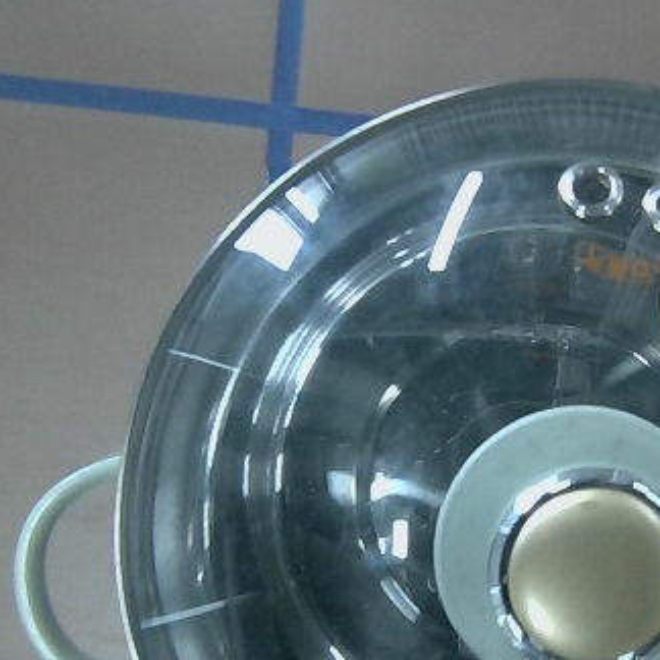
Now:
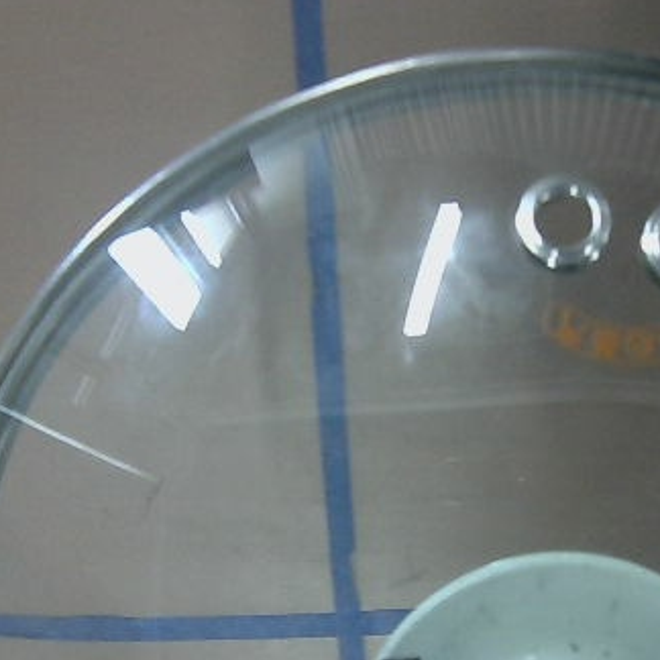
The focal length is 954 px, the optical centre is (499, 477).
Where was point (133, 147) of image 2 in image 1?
out of view
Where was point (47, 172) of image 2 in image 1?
out of view
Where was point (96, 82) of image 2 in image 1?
out of view
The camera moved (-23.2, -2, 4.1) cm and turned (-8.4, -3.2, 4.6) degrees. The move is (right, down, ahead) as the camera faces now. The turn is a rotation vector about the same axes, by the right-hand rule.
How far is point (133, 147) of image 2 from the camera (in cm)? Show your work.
Same point in image 1: out of view, so can't triangulate
Estimated depth ≈ 32.6 cm
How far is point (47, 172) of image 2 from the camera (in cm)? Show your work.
Same point in image 1: out of view, so can't triangulate
Estimated depth ≈ 32.8 cm
